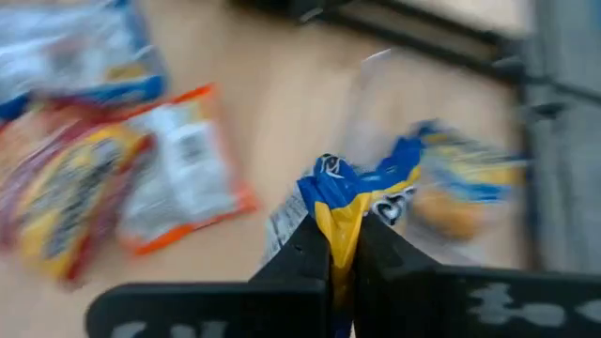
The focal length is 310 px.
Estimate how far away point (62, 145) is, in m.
0.232
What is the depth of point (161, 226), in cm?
24.9
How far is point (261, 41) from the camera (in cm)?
35.6
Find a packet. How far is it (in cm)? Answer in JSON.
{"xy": [191, 192], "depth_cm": 25.3}
